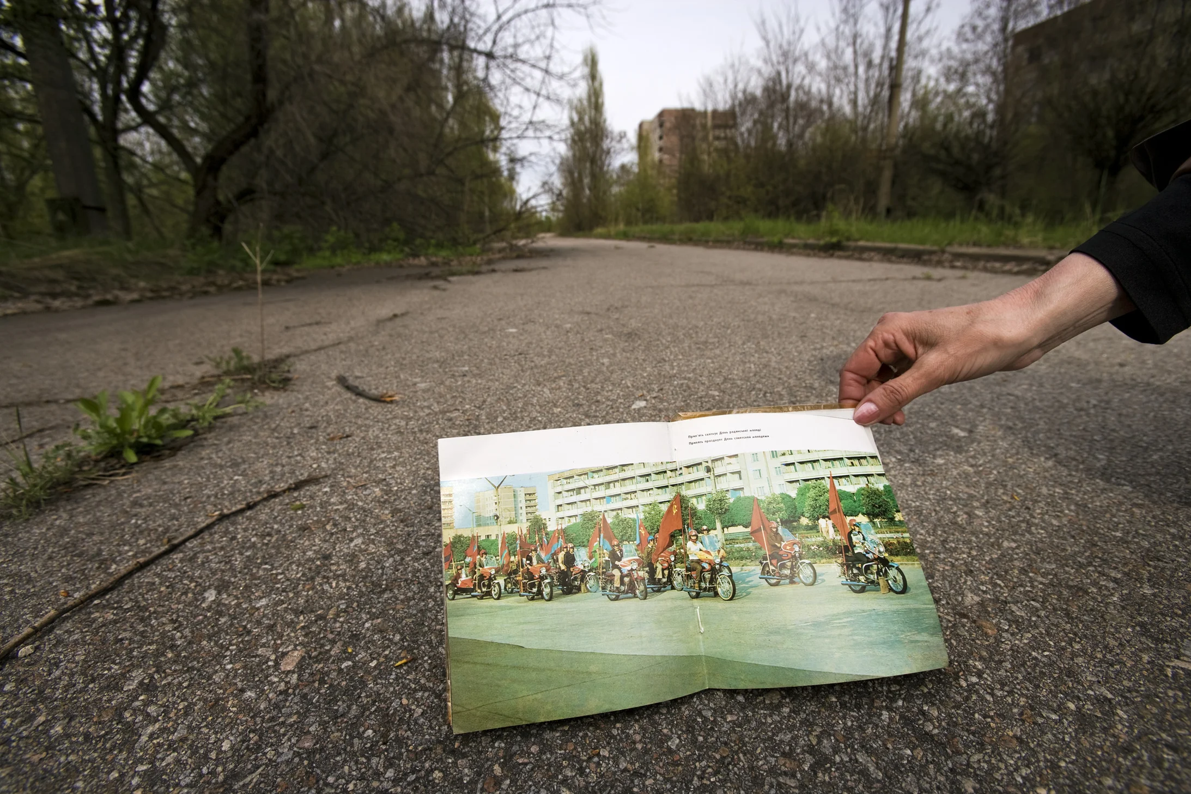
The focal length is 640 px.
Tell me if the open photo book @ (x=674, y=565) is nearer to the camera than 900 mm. Yes
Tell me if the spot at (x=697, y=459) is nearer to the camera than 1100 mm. Yes
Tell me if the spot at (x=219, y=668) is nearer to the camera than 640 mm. Yes
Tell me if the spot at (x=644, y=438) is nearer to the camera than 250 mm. No
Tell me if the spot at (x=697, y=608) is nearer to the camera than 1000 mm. Yes
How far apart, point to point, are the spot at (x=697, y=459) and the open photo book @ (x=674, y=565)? The open photo book @ (x=674, y=565) lies at a distance from the spot at (x=697, y=459) of about 3.2 in.
